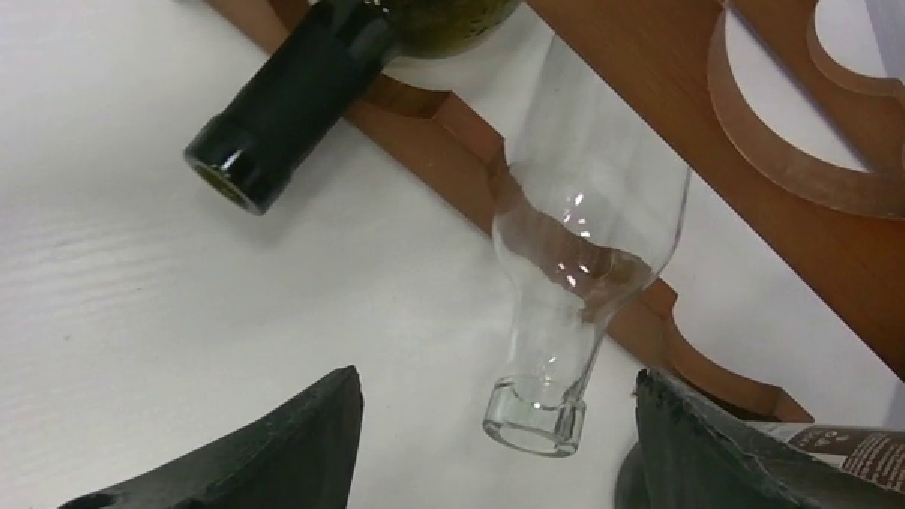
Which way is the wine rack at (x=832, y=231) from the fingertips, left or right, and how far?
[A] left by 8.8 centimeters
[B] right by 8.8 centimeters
[B]

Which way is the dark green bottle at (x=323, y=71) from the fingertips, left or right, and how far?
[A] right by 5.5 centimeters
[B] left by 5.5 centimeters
[B]

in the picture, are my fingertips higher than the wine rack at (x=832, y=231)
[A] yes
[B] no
[B]

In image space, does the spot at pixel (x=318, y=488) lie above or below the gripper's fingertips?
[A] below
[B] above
[A]

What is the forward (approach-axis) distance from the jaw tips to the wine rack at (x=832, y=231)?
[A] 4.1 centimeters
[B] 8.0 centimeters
[A]

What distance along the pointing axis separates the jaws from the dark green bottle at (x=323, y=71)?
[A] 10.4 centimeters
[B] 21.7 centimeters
[A]

